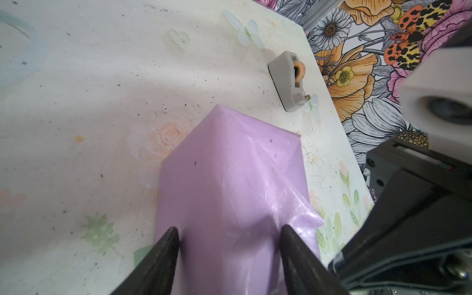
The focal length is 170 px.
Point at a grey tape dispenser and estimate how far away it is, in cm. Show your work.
Position in the image: (286, 79)
Endpoints: (281, 54), (302, 106)
Size in the image = √((302 − 281)² + (106 − 54)²) = 56 px
Real size ≈ 11.8 cm
Depth = focal length × real size / size in the image = 170 × 11.8 / 56 = 35.8 cm
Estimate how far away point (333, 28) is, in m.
0.598
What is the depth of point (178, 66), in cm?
24.9
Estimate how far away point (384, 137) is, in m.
0.536
